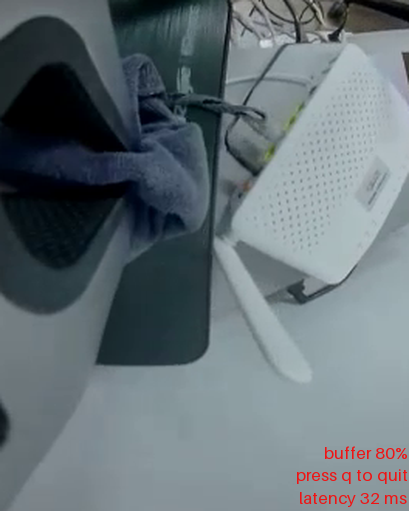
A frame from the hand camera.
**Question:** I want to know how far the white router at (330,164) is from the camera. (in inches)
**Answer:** Its depth is about 5.5in.

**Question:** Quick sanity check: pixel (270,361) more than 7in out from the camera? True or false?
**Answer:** false

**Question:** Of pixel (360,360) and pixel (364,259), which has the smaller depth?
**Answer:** Should be pixel (360,360).

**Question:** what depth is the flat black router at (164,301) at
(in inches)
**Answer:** About 6.0in.

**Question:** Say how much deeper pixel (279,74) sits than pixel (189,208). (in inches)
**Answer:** 1.6in more distance.

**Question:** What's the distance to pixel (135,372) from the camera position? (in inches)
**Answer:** Pixel (135,372) sits about 9.5in away.

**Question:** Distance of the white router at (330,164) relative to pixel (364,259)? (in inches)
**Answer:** Around 8.8in.

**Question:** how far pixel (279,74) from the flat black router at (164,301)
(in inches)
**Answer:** About 7.4in apart.

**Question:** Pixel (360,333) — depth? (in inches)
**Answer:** Roughly 7.7in from the viewpoint.

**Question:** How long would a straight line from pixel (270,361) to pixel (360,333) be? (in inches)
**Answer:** They're about 6.9in apart.

